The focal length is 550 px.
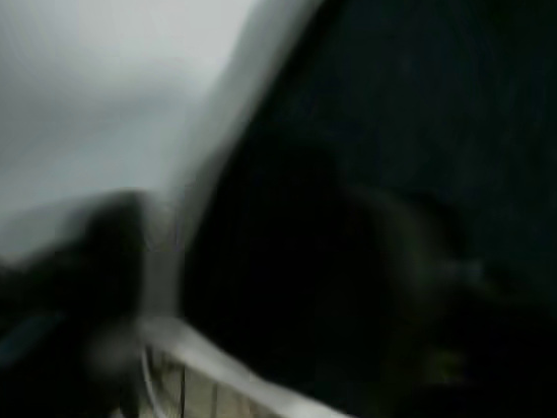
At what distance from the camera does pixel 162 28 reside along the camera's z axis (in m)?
0.124

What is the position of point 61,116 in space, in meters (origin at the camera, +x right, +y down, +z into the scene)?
(-0.048, -0.020, 0.122)

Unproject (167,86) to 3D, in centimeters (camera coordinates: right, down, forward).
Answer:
(-2.5, -2.7, 12.5)

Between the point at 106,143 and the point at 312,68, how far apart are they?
0.049 m

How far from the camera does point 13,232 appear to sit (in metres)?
0.121

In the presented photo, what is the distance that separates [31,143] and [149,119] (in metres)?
0.026

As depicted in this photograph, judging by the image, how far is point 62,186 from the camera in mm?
122

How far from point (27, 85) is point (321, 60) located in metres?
0.064

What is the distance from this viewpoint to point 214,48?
0.414 ft

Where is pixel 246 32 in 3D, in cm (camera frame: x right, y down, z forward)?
(-0.8, -4.0, 12.7)

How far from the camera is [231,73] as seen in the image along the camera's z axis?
4.98 inches

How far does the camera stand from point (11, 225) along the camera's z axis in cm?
12.1

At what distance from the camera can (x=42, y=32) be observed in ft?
0.393

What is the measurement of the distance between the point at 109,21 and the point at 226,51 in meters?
0.026

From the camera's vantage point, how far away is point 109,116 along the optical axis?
12.3 cm

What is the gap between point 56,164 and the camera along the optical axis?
12.2 centimetres
